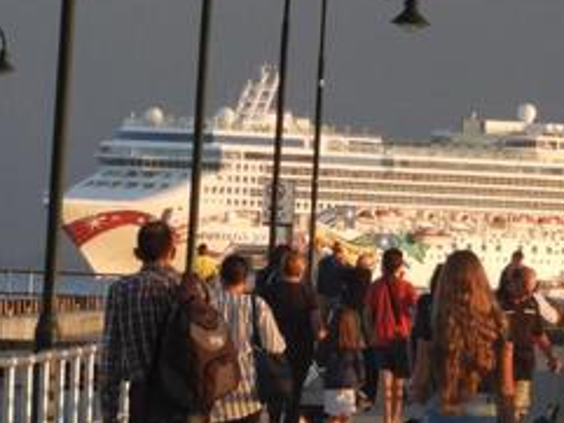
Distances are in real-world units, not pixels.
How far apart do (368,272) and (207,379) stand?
54.5 feet

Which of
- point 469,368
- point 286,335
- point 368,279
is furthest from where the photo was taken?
point 368,279

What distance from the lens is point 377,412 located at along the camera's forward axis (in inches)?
1590

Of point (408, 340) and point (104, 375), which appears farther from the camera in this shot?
point (408, 340)

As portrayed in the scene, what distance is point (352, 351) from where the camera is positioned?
92.7 ft

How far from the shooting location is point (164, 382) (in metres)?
15.4

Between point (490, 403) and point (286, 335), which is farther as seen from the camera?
point (286, 335)

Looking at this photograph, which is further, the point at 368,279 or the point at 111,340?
the point at 368,279

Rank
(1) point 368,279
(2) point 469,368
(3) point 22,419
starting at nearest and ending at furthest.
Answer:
(2) point 469,368
(3) point 22,419
(1) point 368,279

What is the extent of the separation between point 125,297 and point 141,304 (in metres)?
0.08

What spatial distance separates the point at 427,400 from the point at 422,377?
0.42 ft

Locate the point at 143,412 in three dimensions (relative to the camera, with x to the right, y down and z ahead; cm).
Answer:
(-63, 92, 1554)

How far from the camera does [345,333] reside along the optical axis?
92.5 ft

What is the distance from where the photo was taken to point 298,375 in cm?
2754

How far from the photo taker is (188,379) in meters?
15.4

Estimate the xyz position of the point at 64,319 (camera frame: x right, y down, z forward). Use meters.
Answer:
(-4.06, 2.01, 63.64)

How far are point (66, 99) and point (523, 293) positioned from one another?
372 centimetres

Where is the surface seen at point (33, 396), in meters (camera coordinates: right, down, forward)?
(-1.55, 1.15, 21.28)

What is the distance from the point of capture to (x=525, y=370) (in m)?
26.0

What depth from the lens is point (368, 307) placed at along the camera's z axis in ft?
100

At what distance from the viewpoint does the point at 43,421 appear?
20265 mm

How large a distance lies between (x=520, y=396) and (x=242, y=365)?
7.87 meters

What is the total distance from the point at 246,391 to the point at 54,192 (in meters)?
5.03
